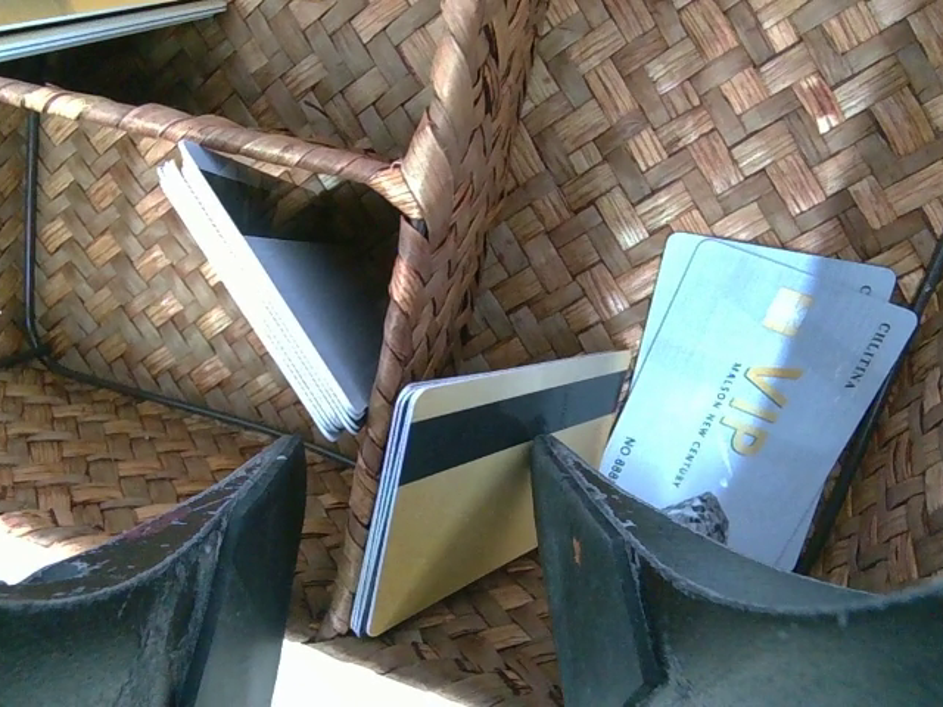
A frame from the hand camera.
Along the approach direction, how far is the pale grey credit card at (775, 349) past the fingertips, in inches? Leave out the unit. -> 0.9
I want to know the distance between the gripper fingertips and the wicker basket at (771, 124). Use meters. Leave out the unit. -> 0.114
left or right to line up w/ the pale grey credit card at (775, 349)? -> right
